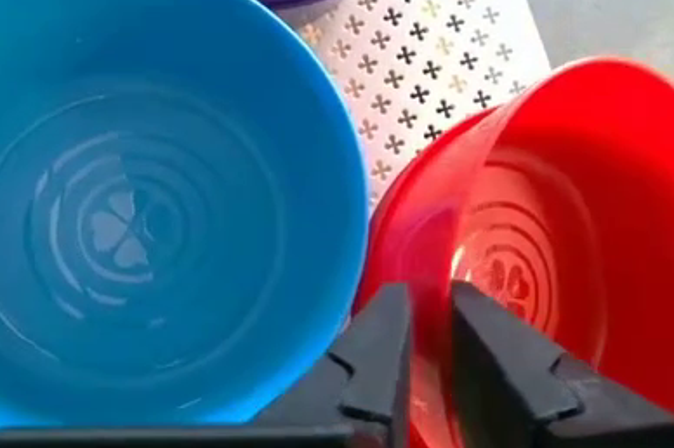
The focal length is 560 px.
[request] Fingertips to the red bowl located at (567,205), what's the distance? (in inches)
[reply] Approx. 3.3 inches
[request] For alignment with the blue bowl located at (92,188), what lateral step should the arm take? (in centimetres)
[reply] 9.7 centimetres to the left
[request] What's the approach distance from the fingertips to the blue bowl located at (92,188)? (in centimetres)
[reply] Approx. 6.5 centimetres
